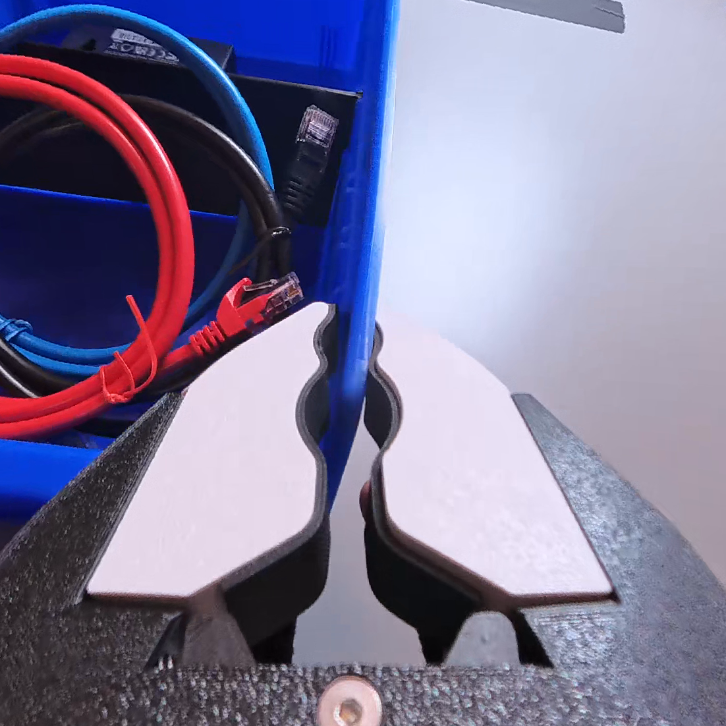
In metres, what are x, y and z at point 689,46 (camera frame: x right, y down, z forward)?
(0.241, -0.238, 0.391)

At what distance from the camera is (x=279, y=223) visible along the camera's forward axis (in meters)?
0.17

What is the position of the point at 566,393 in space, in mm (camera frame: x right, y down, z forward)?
(88, 12, 235)

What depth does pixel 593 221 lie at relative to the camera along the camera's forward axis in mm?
289

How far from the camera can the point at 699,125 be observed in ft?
1.13

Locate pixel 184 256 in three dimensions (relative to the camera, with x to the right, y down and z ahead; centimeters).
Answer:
(-5.5, -3.3, 15.7)

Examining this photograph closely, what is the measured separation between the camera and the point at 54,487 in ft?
0.41

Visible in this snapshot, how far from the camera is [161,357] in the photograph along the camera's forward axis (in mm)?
159

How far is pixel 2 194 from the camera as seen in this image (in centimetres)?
22.8

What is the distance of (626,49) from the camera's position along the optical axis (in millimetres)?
378

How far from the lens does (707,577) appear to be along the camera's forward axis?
0.223 feet

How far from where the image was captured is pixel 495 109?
324mm
